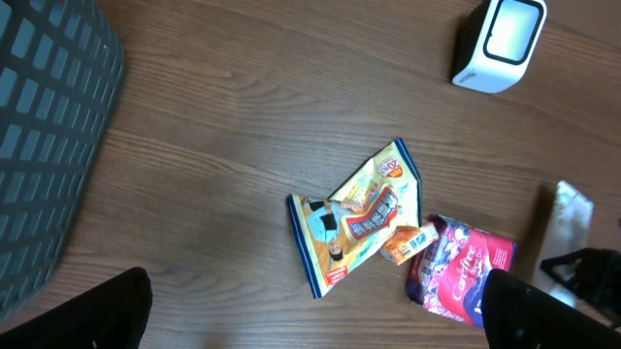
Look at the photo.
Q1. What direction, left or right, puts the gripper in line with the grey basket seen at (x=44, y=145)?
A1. From what I can see, left.

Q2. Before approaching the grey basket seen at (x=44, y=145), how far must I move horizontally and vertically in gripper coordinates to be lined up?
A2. It's 24.8cm to the left and 3.0cm down.

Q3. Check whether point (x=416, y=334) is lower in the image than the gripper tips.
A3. Yes.

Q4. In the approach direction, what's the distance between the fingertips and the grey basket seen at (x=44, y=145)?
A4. Approximately 19.9cm.

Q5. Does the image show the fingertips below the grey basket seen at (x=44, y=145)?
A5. Yes.

